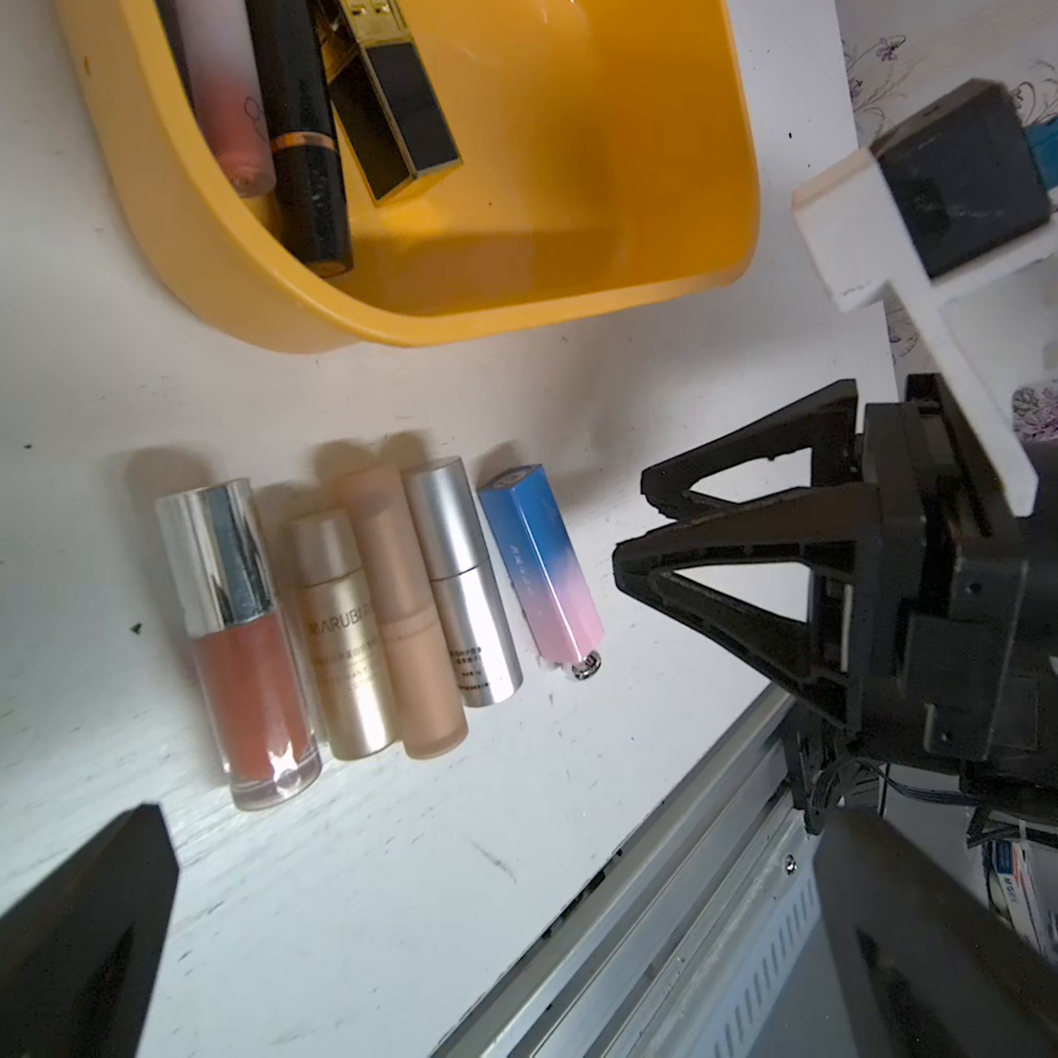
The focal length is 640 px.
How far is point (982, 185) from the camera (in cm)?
14.1
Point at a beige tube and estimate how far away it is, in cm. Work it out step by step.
Location: (429, 713)
Endpoints: (365, 470), (439, 753)
Size in pixels = sqrt((439 - 365)^2 + (753 - 470)^2) = 293 px
Physical size ≈ 8.2 cm
Depth = focal length * physical size / size in pixels = 640 * 8.2 / 293 = 17.9 cm
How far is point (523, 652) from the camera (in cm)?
24.5
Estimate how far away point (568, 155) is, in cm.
28.6
